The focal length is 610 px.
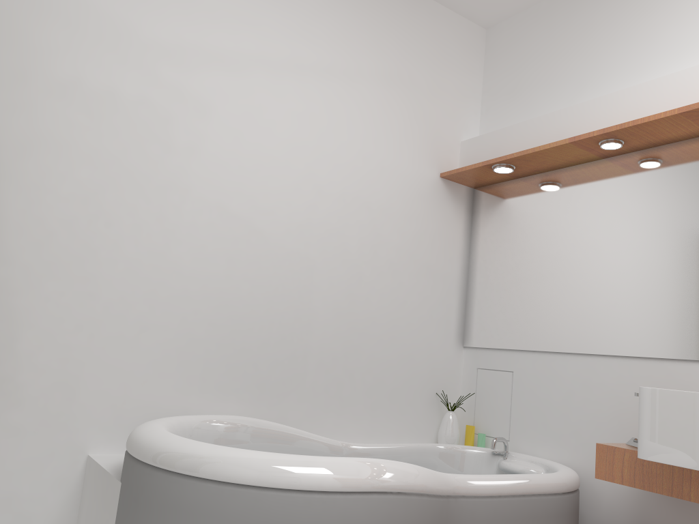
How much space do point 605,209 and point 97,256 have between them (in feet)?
7.00

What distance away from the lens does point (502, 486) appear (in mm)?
2083

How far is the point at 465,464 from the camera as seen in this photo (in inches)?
110

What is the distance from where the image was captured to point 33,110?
2.14 m

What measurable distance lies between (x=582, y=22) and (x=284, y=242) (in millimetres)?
1839

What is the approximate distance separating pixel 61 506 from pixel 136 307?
0.73m

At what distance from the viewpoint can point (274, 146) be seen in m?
2.69

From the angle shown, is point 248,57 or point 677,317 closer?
point 677,317

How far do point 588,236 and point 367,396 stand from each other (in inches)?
49.7

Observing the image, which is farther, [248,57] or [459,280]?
[459,280]

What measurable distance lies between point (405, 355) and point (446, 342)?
29cm

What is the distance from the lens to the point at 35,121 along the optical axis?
214cm

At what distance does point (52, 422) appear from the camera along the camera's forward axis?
2.11 metres

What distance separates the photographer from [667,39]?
261cm

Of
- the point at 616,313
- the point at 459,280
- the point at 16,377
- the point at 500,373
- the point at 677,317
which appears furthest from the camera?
the point at 459,280

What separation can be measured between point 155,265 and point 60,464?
778mm

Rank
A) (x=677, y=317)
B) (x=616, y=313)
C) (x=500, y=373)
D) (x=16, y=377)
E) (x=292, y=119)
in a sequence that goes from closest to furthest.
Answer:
(x=16, y=377)
(x=677, y=317)
(x=616, y=313)
(x=292, y=119)
(x=500, y=373)

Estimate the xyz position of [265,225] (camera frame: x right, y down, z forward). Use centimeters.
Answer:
(-36, -16, 264)

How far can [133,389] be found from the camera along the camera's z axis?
7.44 feet

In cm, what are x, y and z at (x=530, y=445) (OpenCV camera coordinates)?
(84, 86, 282)

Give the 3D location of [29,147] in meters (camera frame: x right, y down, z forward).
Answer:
(-1.12, -0.40, 2.13)

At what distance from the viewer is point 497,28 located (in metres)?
3.48

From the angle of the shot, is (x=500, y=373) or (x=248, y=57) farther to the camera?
(x=500, y=373)
